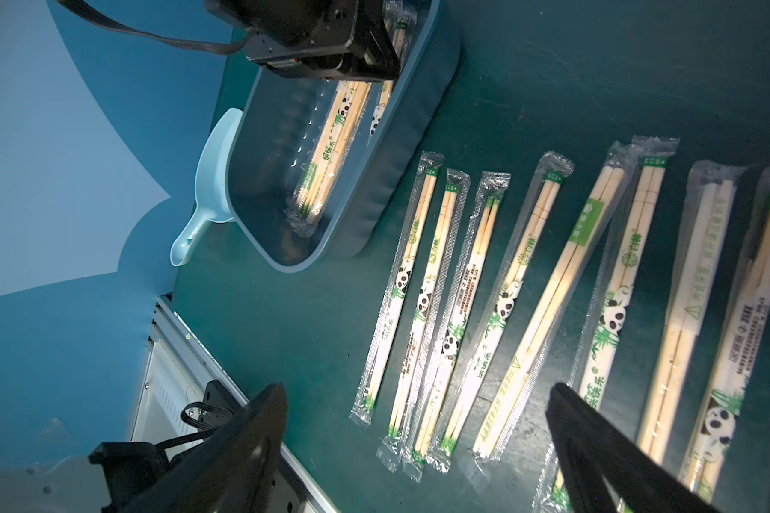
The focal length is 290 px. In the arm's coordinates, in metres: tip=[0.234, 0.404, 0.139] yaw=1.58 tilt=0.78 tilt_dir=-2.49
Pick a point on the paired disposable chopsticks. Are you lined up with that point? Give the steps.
Paired disposable chopsticks: pixel (504, 306)
Going straight down, the gripper lands at: (503, 346)
Offset right in the picture ≈ 0.002 m
Offset up in the picture ≈ 0.026 m
Picture right, in the arm's axes = (cos(yaw), sin(yaw)) = (cos(1.58), sin(1.58)) = (-0.009, 1.000)
Picture up, in the arm's axes = (-sin(yaw), cos(yaw)) = (-1.000, -0.009)
Move = offset right × picture right + offset up × picture up = 0.002 × (-0.009, 1.000) + 0.026 × (-1.000, -0.009) = (-0.026, 0.002) m
Goal = tip + move = (0.234, 0.404) + (-0.026, 0.002) = (0.208, 0.406) m
Length of the move = √((-0.026)² + 0.002²) = 0.026 m
Lined up (within 0.02 m)? 0.026 ≥ 0.02, so no
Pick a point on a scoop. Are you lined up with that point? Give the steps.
Scoop: pixel (213, 177)
Going straight down, the gripper lands at: (503, 346)
Offset right in the picture ≈ -0.382 m
Offset up in the picture ≈ 0.180 m
Picture right, in the arm's axes = (cos(yaw), sin(yaw)) = (cos(1.58), sin(1.58)) = (-0.009, 1.000)
Picture up, in the arm's axes = (-sin(yaw), cos(yaw)) = (-1.000, -0.009)
Move = offset right × picture right + offset up × picture up = -0.382 × (-0.009, 1.000) + 0.180 × (-1.000, -0.009) = (-0.177, -0.384) m
Goal = tip + move = (0.234, 0.404) + (-0.177, -0.384) = (0.057, 0.020) m
Length of the move = √((-0.177)² + (-0.384)²) = 0.423 m
Lined up (within 0.02 m)? 0.423 ≥ 0.02, so no
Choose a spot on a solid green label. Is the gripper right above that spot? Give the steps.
Solid green label: pixel (588, 222)
Going straight down, the gripper lands at: (503, 346)
Offset right in the picture ≈ 0.057 m
Offset up in the picture ≈ 0.075 m
Picture right, in the arm's axes = (cos(yaw), sin(yaw)) = (cos(1.58), sin(1.58)) = (-0.009, 1.000)
Picture up, in the arm's axes = (-sin(yaw), cos(yaw)) = (-1.000, -0.009)
Move = offset right × picture right + offset up × picture up = 0.057 × (-0.009, 1.000) + 0.075 × (-1.000, -0.009) = (-0.076, 0.056) m
Goal = tip + move = (0.234, 0.404) + (-0.076, 0.056) = (0.158, 0.460) m
Length of the move = √((-0.076)² + 0.056²) = 0.094 m
Lined up (within 0.02 m)? 0.094 ≥ 0.02, so no
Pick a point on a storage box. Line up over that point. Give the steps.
Storage box: pixel (394, 175)
Going straight down, the gripper lands at: (503, 346)
Offset right in the picture ≈ -0.077 m
Offset up in the picture ≈ 0.124 m
Picture right, in the arm's axes = (cos(yaw), sin(yaw)) = (cos(1.58), sin(1.58)) = (-0.009, 1.000)
Picture up, in the arm's axes = (-sin(yaw), cos(yaw)) = (-1.000, -0.009)
Move = offset right × picture right + offset up × picture up = -0.077 × (-0.009, 1.000) + 0.124 × (-1.000, -0.009) = (-0.123, -0.078) m
Goal = tip + move = (0.234, 0.404) + (-0.123, -0.078) = (0.111, 0.326) m
Length of the move = √((-0.123)² + (-0.078)²) = 0.146 m
Lined up already (within 0.02 m)? 0.146 ≥ 0.02, so no
